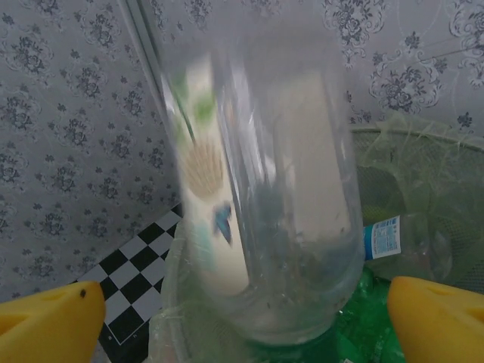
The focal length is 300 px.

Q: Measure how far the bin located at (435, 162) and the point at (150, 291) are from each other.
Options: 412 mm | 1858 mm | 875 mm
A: 412 mm
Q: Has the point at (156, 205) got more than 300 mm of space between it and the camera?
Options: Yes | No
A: Yes
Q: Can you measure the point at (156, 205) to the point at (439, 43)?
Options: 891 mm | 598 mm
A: 598 mm
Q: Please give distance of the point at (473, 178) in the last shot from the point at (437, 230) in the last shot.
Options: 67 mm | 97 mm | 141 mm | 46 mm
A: 67 mm
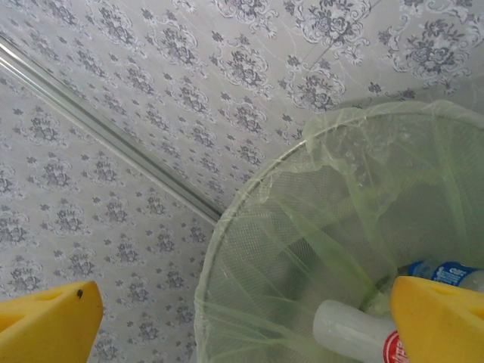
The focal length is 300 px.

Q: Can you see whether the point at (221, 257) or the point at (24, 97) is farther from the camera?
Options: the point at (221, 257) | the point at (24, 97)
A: the point at (24, 97)
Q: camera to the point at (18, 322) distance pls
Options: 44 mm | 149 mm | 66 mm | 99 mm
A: 66 mm
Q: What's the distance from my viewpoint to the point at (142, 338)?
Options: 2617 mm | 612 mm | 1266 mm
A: 612 mm
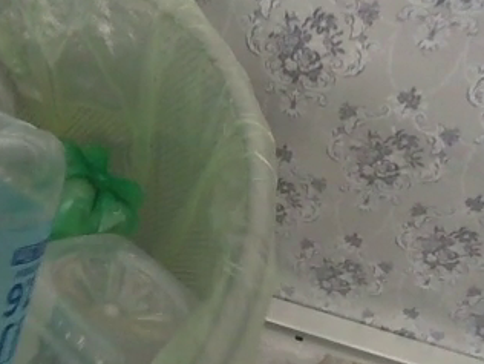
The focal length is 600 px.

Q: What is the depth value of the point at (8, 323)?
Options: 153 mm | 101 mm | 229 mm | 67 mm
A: 153 mm
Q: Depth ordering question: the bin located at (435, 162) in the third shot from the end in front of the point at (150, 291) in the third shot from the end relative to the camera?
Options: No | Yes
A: Yes
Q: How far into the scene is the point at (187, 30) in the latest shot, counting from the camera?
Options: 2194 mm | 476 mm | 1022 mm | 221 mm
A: 221 mm
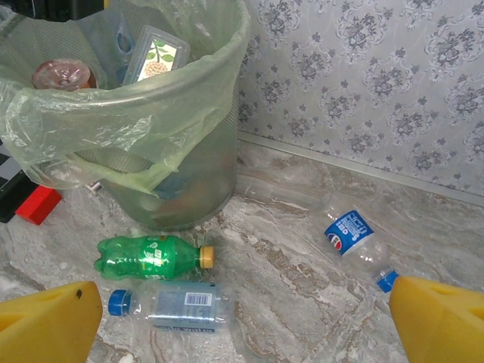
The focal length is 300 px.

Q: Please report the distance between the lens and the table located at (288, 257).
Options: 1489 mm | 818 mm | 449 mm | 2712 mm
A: 449 mm
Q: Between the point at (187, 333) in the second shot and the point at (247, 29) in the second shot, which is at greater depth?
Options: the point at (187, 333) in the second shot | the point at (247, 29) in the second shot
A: the point at (187, 333) in the second shot
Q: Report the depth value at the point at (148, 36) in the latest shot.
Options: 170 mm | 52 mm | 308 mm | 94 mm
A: 308 mm
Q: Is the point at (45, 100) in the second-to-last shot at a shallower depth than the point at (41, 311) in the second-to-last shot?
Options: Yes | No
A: No
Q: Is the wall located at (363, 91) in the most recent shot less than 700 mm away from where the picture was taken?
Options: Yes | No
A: Yes
